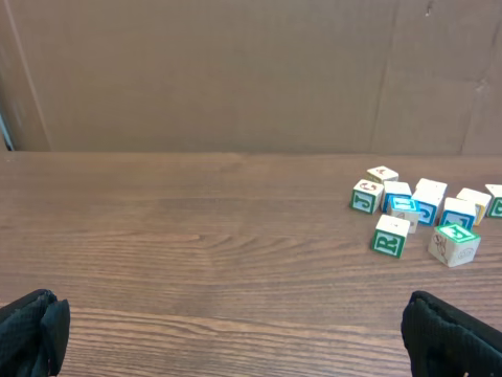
<question>Should a stitched panorama frame go on the left or right edge to reveal more space on the blue-faced cube at (x=404, y=208)'s side of the gripper?</question>
<answer>right</answer>
<question>Turning the image 90 degrees counterclockwise, in which half would the small pale wooden picture cube at (x=455, y=241) land, bottom or top?</question>
<answer>top</answer>
